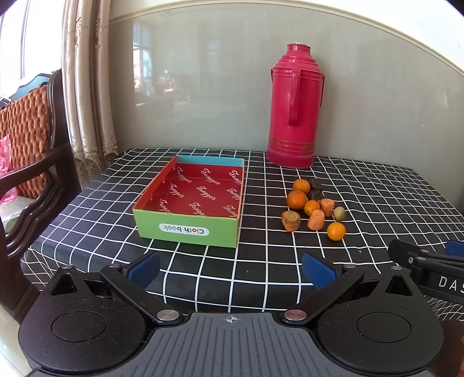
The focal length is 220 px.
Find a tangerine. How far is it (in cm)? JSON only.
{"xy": [300, 185], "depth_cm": 44.8}
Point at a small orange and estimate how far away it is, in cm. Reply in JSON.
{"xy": [335, 230], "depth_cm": 32.6}
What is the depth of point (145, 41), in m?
0.56
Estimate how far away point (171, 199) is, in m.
0.43
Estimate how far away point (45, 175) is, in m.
0.61
